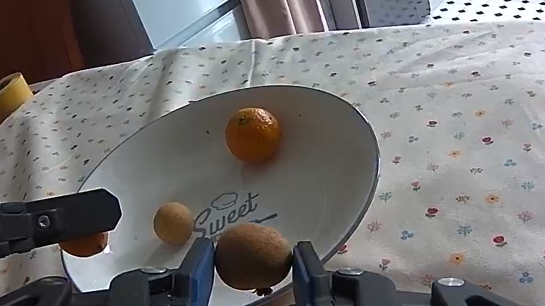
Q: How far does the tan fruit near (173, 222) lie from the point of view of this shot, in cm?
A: 27.7 cm
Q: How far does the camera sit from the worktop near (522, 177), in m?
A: 0.244 m
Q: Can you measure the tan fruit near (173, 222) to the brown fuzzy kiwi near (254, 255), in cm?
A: 16.0 cm
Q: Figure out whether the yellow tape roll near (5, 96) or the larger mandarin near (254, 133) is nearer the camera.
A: the larger mandarin
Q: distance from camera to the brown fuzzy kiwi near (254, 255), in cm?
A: 12.6 cm
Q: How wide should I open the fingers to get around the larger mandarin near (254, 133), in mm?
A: 40 mm
